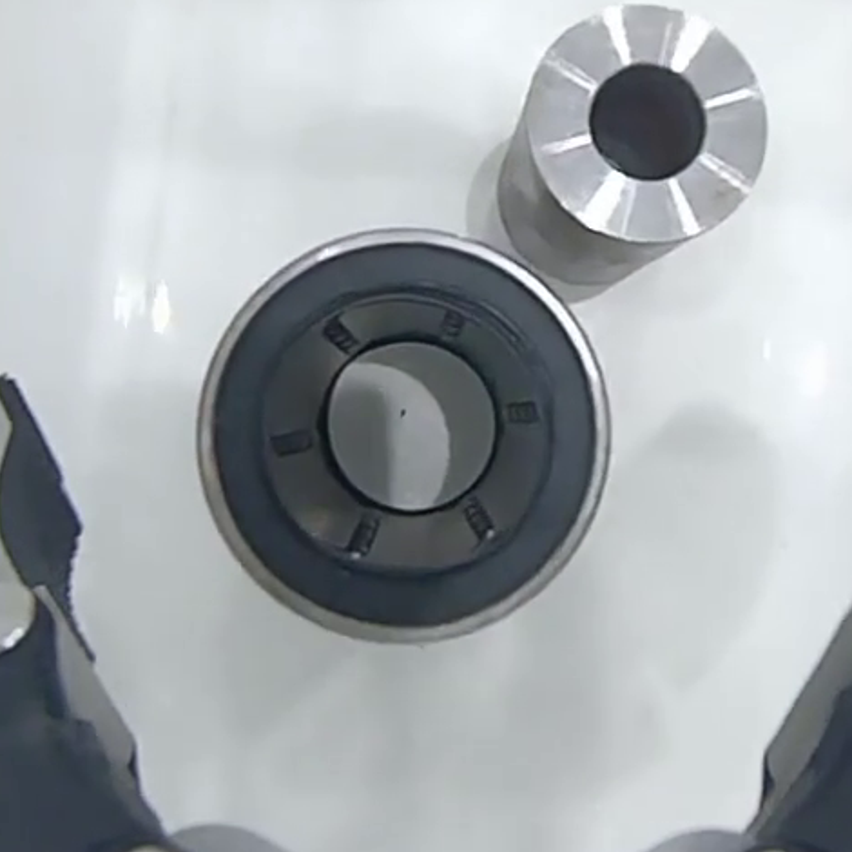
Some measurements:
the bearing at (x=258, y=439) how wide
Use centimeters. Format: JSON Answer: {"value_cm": 5.0}
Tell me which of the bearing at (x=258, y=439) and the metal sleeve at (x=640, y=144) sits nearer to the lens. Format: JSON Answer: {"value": "bearing"}
